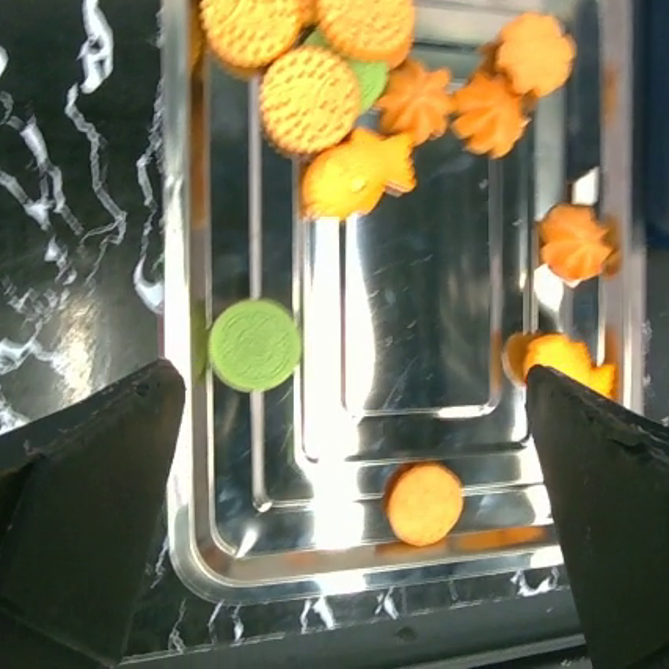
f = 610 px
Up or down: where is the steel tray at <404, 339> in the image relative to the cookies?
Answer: down
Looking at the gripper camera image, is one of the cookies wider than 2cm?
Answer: Yes
